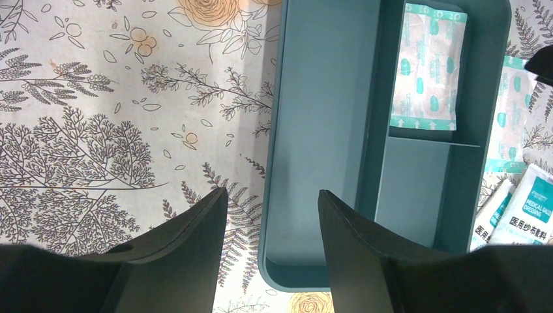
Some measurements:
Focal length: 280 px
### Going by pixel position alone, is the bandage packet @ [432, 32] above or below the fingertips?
above

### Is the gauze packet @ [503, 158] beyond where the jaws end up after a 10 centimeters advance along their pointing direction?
nope

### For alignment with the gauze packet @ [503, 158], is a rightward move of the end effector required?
yep

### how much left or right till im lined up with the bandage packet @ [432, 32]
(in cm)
right: 12 centimeters

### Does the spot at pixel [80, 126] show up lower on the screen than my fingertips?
nope

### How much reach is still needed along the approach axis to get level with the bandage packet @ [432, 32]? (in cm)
12 centimeters

